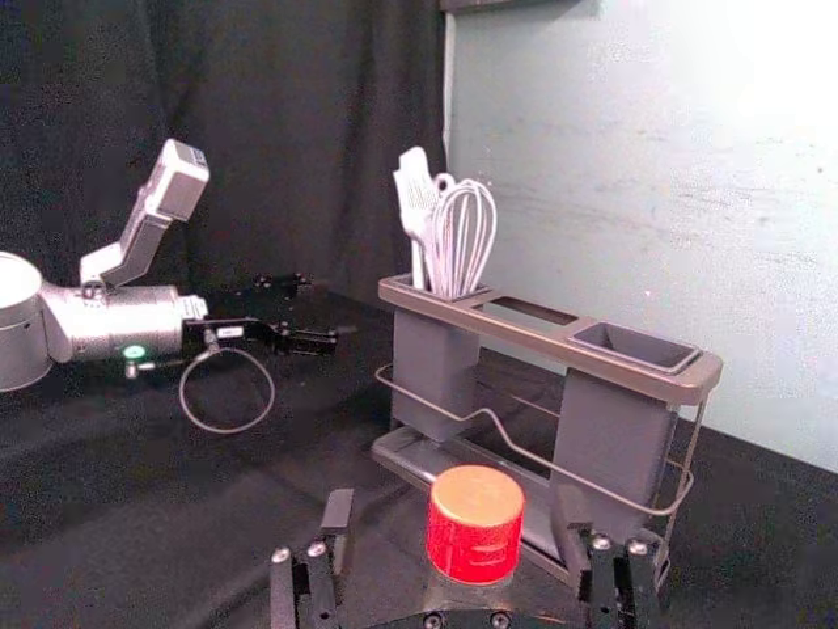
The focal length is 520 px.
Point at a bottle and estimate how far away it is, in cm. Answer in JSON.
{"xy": [475, 510], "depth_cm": 14.9}
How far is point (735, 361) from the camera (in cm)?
75.4
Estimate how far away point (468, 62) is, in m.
0.915
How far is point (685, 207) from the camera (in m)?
0.745
